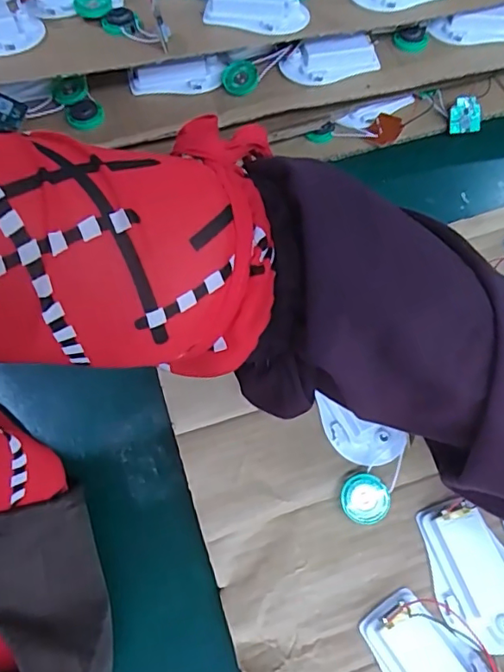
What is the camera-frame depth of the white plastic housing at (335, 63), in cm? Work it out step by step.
Edges: (279, 70), (375, 51)
True size across the line of sight ≈ 8.0 cm
Size in pixels = √((375 - 279)² + (70 - 51)²) = 98 px
Focal length ≈ 540 px
Depth = focal length × true size / size in pixels = 540 × 8.0 / 98 = 44.1 cm
